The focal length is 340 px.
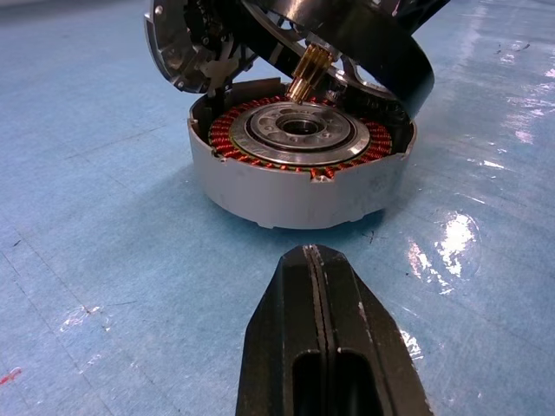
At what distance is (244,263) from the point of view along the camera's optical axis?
12.7 centimetres

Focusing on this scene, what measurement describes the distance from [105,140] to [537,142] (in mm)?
250

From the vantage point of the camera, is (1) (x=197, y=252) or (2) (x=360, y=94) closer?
(1) (x=197, y=252)

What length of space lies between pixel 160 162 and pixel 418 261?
133 mm

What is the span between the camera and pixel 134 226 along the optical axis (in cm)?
14.2

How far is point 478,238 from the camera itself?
0.446 ft

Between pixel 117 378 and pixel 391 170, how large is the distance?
11.2 cm

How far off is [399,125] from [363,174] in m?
0.046

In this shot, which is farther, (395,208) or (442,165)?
(442,165)

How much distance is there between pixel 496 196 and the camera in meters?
0.156

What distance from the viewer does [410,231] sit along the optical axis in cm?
13.9

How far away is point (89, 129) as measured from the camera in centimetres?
20.9

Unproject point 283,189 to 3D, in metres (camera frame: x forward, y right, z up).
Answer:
(0.113, 0.002, 0.007)

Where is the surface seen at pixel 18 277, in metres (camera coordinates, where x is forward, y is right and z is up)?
(0.122, -0.094, -0.024)

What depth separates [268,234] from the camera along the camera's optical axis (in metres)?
0.139

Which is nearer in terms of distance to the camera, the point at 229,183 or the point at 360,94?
the point at 229,183

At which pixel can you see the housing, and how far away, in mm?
(296, 178), 111 mm

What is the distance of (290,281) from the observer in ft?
0.250
